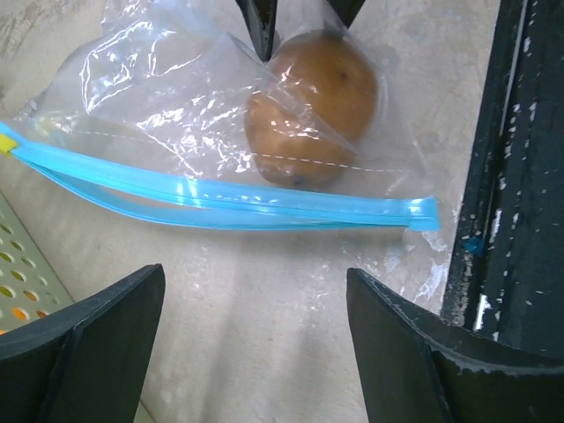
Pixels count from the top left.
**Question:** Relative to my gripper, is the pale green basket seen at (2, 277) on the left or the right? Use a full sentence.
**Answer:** To reach the pale green basket seen at (2, 277), the hand has to go left.

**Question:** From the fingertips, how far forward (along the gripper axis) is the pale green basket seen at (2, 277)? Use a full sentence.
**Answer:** Along where the gripper points, the separation between its tips and the pale green basket seen at (2, 277) is 2.0 centimeters.

